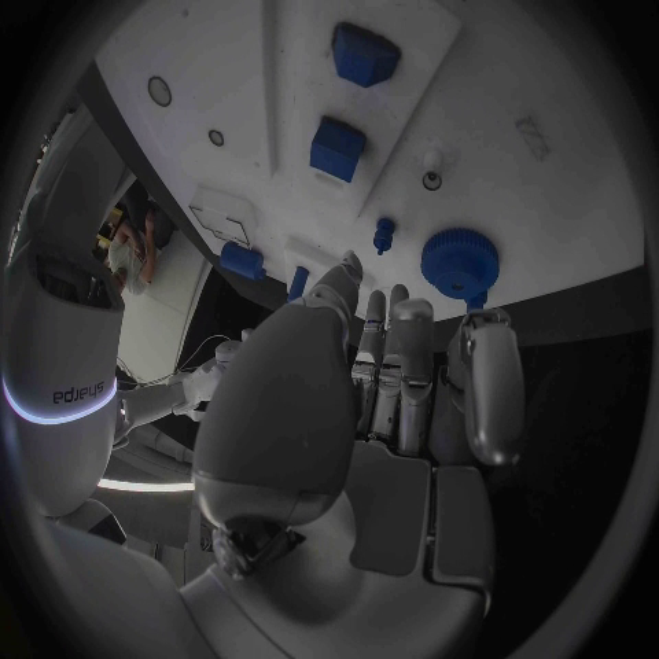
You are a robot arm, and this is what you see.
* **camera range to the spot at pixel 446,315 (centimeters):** 22.0
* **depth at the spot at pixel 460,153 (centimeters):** 6.2
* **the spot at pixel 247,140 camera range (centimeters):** 8.4
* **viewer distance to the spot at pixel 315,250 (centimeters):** 19.2
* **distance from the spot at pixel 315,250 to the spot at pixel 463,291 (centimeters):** 14.5
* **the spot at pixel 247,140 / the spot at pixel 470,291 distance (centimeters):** 17.6
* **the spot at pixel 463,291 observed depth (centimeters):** 12.5
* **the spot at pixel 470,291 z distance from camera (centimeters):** 12.2
